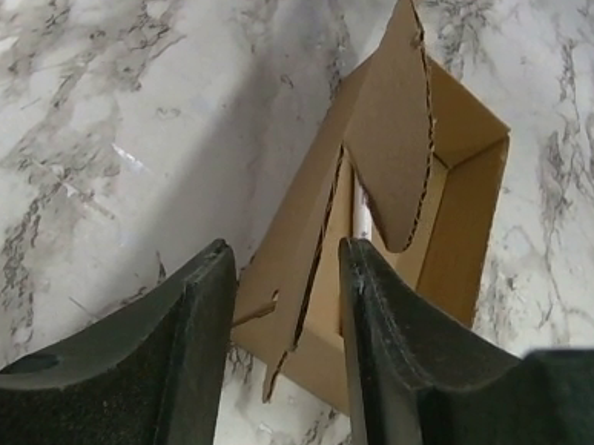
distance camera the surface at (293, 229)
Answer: It's 25.4 cm away.
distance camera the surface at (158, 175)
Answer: It's 26.9 cm away.
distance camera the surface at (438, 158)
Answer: It's 37.9 cm away.
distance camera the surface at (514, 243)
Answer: It's 39.7 cm away.
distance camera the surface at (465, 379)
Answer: It's 6.7 cm away.
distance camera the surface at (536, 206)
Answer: It's 42.6 cm away.
